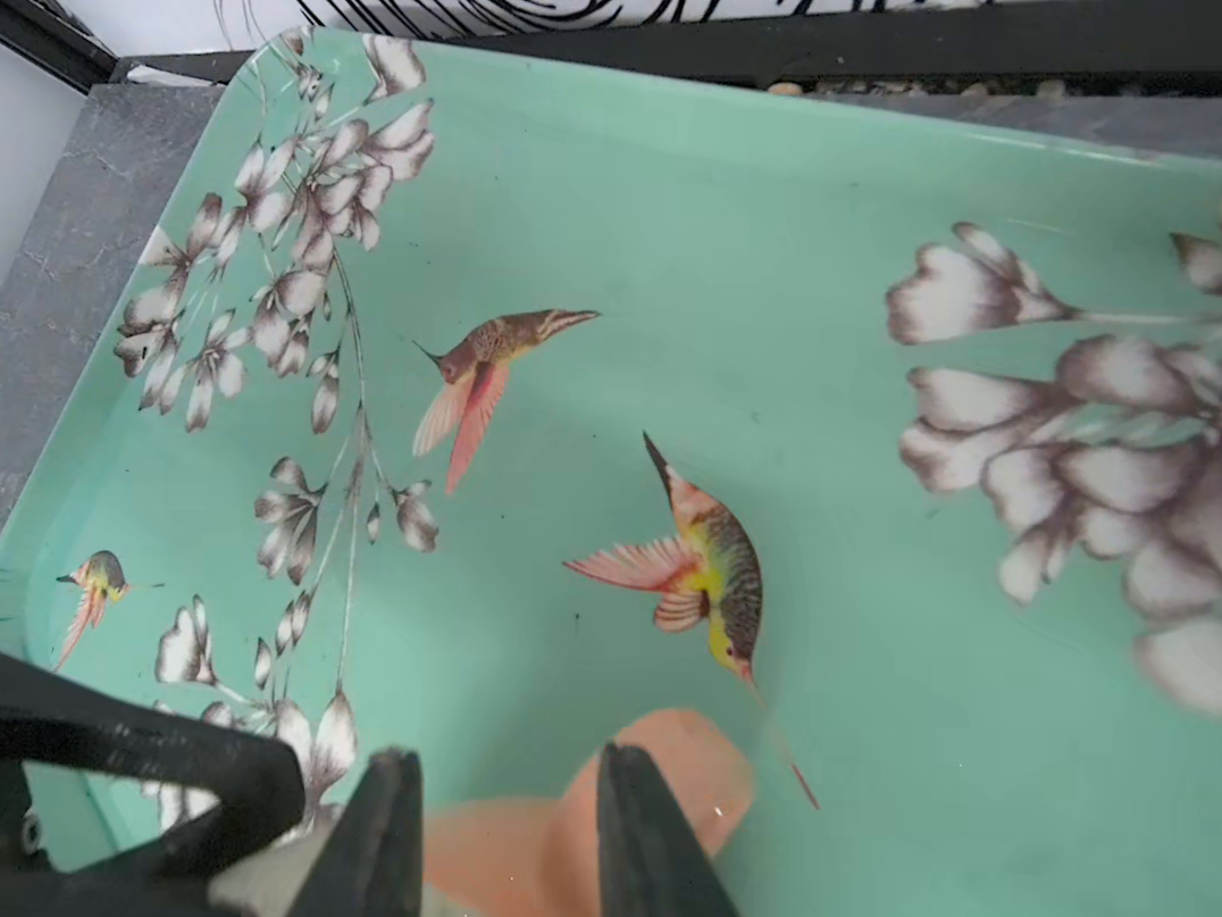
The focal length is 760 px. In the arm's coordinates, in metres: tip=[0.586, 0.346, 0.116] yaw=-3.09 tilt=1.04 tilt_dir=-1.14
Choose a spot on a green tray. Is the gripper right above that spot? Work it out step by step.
Green tray: pixel (1216, 777)
Spot straight below the gripper: (737, 779)
Gap right in the picture ≈ 0.080 m
Gap up in the picture ≈ 0.002 m
Picture right, in the arm's axes = (cos(yaw), sin(yaw)) = (cos(-3.09), sin(-3.09)) = (-0.999, -0.052)
Picture up, in the arm's axes = (-sin(yaw), cos(yaw)) = (0.052, -0.999)
Move = gap right × picture right + gap up × picture up = 0.080 × (-0.999, -0.052) + 0.002 × (0.052, -0.999) = (-0.080, -0.006) m
Target = tip + move = (0.586, 0.346) + (-0.080, -0.006) = (0.506, 0.340) m
Length of the move = √((-0.080)² + (-0.006)²) = 0.080 m
Lined up (within 0.02 m)? 0.080 ≥ 0.02, so no
